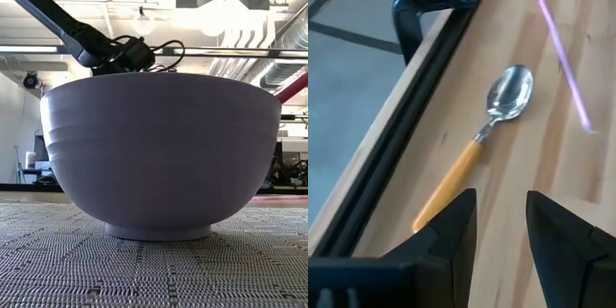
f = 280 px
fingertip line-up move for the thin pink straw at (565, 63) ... 82 mm to the right / 48 mm up
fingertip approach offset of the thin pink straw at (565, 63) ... 228 mm
